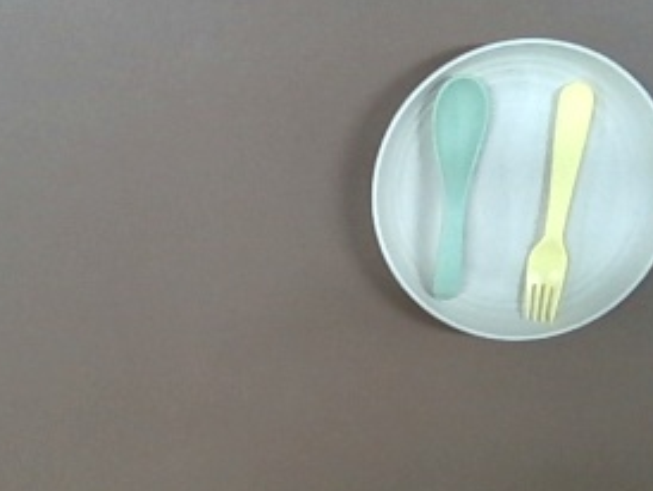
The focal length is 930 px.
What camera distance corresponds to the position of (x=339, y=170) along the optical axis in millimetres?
622

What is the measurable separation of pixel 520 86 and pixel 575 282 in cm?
14.0

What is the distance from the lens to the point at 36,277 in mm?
624

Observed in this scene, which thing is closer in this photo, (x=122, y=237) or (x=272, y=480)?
(x=122, y=237)

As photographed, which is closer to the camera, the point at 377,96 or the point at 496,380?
the point at 377,96

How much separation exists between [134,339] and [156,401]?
0.156 ft

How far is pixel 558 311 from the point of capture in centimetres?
64.3

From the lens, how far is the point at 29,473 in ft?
2.143

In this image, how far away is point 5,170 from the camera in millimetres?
607

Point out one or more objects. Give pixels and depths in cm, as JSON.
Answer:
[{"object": "plate", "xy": [623, 187], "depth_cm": 63.4}, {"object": "fork", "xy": [551, 199], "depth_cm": 62.9}]

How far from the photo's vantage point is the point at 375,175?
60.4cm

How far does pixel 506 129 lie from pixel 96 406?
0.341m

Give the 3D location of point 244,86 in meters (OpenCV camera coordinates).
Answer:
(-0.055, -0.105, 0.606)

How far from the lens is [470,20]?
0.606m

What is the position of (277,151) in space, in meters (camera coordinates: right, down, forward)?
(-0.033, -0.063, 0.616)

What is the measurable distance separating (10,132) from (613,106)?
0.400 m

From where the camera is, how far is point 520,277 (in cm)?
64.4
